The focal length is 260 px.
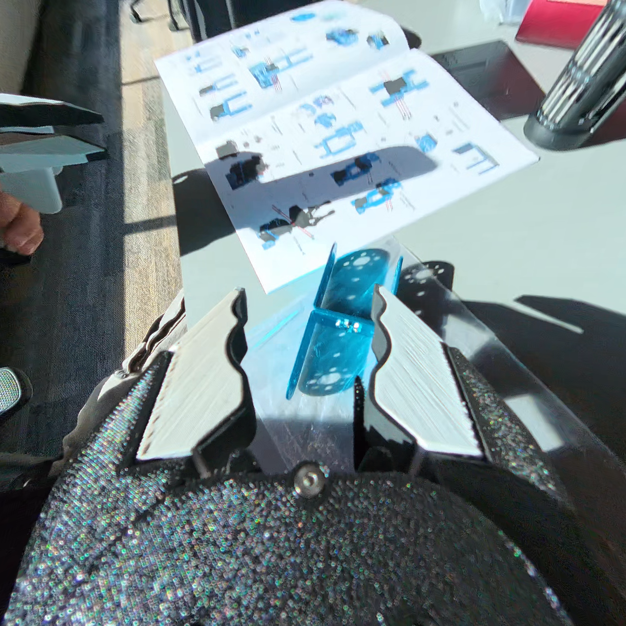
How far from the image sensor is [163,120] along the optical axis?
1.543 metres

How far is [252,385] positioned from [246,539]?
0.162 metres

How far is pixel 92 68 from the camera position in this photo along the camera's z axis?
1.806 meters

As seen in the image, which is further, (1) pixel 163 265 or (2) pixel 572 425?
(1) pixel 163 265

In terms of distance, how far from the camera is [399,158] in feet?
0.867

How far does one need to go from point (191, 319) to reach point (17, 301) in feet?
5.074

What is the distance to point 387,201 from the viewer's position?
249 millimetres

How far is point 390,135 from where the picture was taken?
0.275m

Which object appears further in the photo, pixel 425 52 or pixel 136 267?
pixel 136 267

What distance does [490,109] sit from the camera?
0.276m

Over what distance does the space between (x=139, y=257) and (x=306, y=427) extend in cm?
134.1

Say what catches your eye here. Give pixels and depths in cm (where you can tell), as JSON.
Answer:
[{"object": "open instruction booklet", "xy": [338, 118], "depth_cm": 28.7}, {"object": "clear plastic bag", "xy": [305, 416]}]

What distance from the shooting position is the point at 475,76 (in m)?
0.296

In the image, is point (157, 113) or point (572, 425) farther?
point (157, 113)

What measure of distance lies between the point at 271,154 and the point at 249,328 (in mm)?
193

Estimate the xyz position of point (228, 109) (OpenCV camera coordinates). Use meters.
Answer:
(-0.098, -0.237, 0.305)

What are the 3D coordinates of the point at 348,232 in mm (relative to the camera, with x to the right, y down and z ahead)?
(33, -74, 241)

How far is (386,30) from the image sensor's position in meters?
0.319
